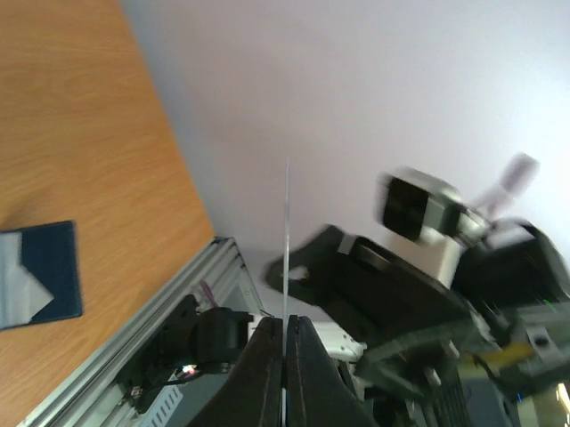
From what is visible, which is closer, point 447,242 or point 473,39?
point 447,242

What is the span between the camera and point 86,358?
16.96 inches

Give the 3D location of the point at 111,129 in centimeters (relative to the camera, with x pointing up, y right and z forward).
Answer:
(13.0, -27.1, 55.2)

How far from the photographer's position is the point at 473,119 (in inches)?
23.33

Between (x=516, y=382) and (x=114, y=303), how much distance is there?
0.68 m

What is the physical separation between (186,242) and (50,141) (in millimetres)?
288

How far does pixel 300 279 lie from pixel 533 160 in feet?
1.79

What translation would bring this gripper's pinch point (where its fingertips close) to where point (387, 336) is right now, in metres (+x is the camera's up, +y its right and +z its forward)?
(-0.033, 0.056, 0.090)

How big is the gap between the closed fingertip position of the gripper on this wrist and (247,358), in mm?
28

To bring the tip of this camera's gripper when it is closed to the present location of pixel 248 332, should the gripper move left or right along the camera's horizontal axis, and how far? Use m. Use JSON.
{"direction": "left", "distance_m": 0.049}

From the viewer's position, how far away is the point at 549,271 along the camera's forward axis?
239 mm

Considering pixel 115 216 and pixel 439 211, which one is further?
pixel 115 216

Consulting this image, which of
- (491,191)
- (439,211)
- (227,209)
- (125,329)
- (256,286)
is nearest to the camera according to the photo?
(439,211)

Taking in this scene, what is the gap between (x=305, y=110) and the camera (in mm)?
659

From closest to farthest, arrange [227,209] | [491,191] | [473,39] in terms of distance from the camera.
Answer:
[473,39] → [491,191] → [227,209]

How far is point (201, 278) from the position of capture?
67.9 centimetres

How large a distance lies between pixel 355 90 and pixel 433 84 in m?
0.13

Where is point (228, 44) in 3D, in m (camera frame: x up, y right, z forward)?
(0.310, -0.100, 0.646)

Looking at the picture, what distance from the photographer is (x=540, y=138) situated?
577 millimetres

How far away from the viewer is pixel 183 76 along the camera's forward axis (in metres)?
0.69

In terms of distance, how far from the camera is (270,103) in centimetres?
67.0

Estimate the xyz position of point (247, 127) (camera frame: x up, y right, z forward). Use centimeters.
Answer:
(16.7, -7.0, 69.8)

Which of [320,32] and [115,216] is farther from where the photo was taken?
[320,32]

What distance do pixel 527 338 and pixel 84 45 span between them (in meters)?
0.95

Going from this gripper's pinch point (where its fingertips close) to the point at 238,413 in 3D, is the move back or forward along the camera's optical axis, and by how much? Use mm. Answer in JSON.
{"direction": "back", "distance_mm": 44}

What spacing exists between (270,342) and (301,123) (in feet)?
2.06

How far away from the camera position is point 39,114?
444 millimetres
